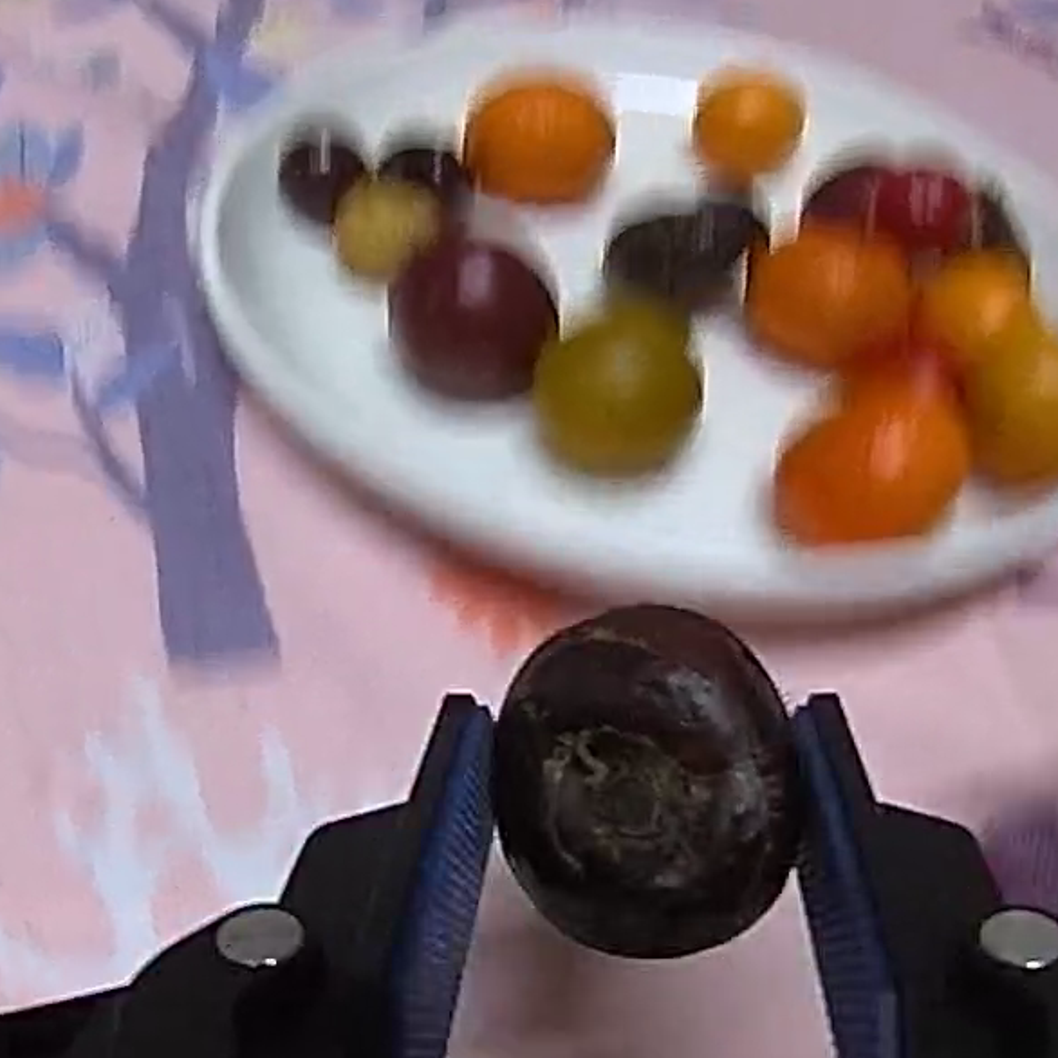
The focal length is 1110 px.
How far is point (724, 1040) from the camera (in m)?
0.17
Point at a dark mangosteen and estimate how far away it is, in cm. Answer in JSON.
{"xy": [649, 804], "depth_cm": 10.9}
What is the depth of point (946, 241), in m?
0.29
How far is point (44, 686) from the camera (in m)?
0.19
